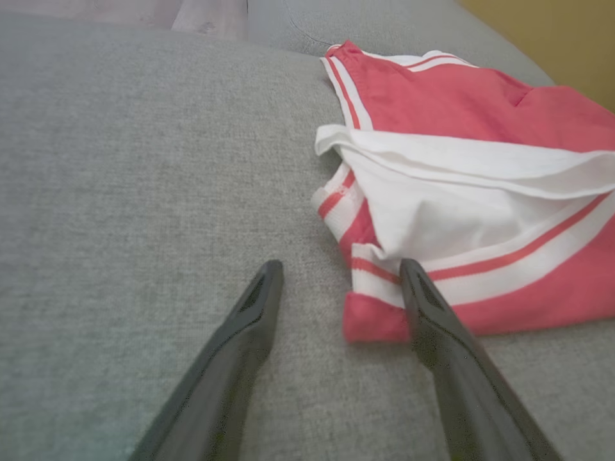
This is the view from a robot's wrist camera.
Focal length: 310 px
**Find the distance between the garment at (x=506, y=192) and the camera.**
Close to 0.122 meters.

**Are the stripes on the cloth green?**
No, they're red and white.

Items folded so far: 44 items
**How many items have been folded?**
44 items

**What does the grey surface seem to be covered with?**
Woven fabric

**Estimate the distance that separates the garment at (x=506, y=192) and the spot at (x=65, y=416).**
Roughly 0.154 meters.

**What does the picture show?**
Two dark gripper fingers reach toward a crumpled red and white striped piece of clothing lying on a grey fabric surface.

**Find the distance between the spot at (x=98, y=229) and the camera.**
The depth is 0.097 meters.

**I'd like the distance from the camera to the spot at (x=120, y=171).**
0.114 meters from the camera.

